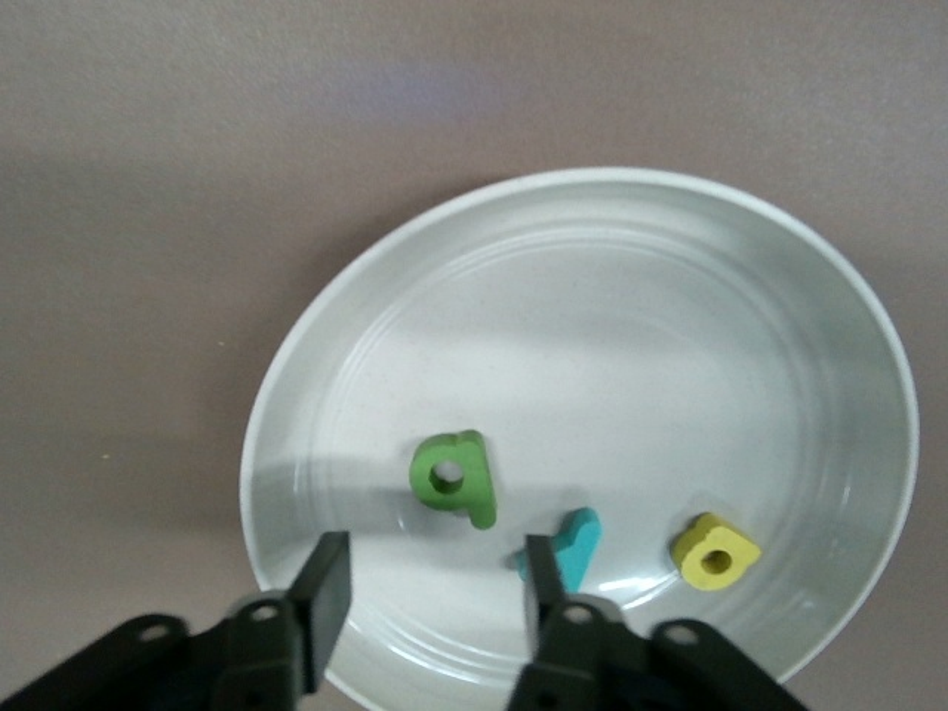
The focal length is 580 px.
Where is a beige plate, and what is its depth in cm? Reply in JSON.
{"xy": [593, 296], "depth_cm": 17.0}
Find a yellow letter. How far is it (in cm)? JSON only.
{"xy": [714, 550], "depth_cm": 20.2}
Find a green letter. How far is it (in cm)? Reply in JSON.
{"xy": [455, 477], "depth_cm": 18.5}
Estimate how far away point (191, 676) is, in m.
0.105
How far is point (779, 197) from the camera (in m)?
0.168
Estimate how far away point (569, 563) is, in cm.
19.1
